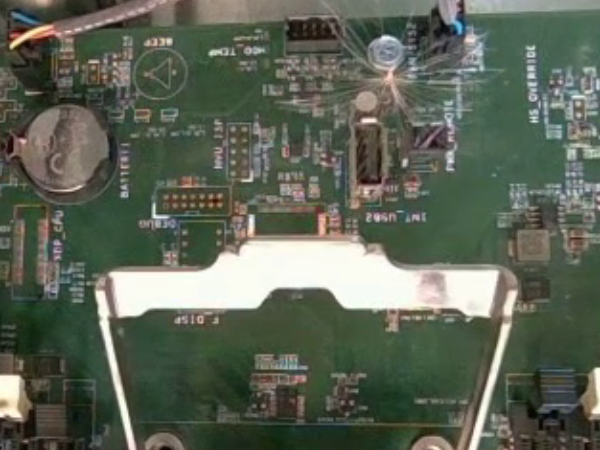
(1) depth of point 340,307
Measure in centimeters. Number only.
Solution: 16.4
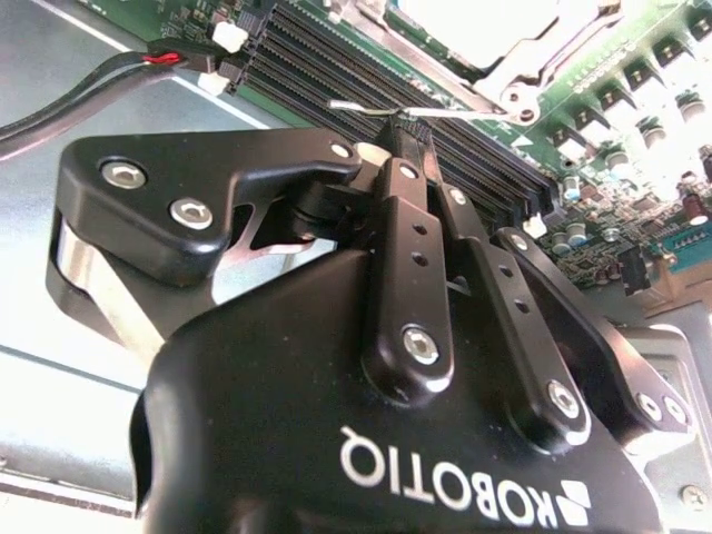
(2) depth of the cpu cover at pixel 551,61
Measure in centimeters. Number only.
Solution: 14.6
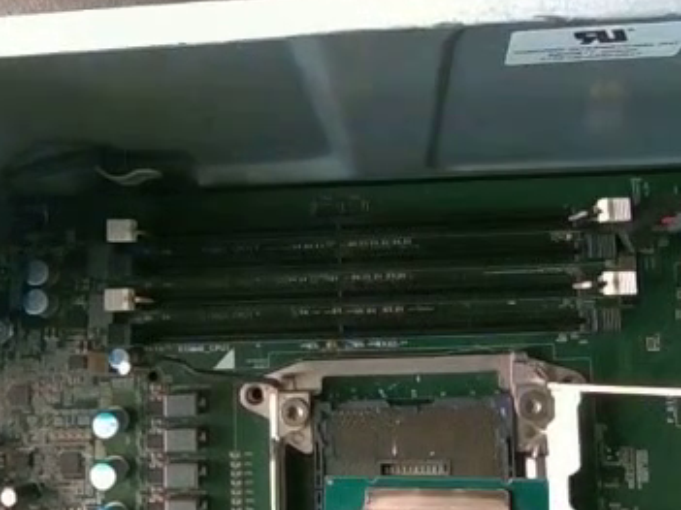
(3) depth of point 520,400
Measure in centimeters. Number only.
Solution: 22.2
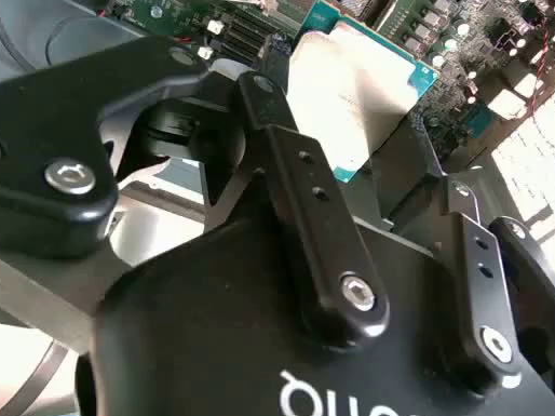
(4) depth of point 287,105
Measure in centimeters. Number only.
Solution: 10.1
